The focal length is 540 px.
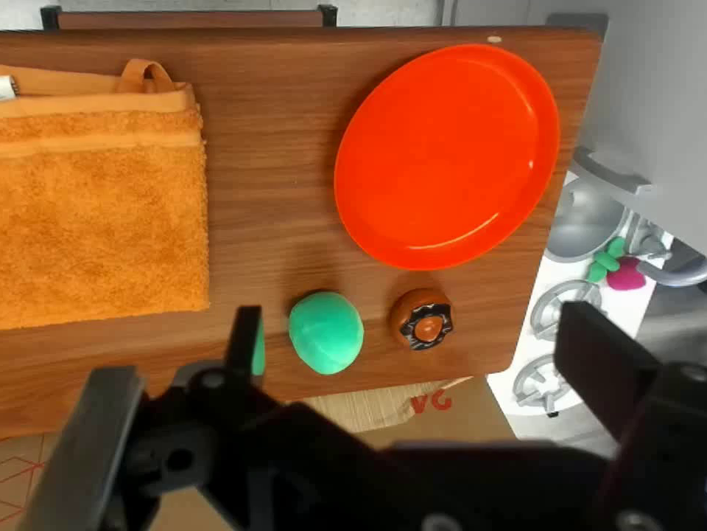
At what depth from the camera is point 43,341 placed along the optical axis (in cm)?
43.6

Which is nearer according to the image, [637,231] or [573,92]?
[573,92]

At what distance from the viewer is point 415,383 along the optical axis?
1.968ft

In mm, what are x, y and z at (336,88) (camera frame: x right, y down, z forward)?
(-13, -128, 394)

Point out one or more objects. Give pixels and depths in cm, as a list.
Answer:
- desk (271, 163): 40.9 cm
- orange plate (447, 155): 44.5 cm

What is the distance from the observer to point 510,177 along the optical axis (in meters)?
0.47

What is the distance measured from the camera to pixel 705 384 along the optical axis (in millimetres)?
113

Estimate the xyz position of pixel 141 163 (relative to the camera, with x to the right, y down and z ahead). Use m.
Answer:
(-0.143, -0.069, 0.356)

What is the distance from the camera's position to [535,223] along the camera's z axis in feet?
1.69

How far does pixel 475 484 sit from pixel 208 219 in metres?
0.37

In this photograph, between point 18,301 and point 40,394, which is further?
point 40,394

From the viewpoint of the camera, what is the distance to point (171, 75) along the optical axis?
358 millimetres

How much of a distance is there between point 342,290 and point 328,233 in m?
0.06

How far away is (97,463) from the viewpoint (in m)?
0.08

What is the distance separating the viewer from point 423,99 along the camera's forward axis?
1.354ft

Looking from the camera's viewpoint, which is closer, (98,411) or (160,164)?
(98,411)

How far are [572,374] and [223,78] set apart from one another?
307mm

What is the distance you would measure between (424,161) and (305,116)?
105mm
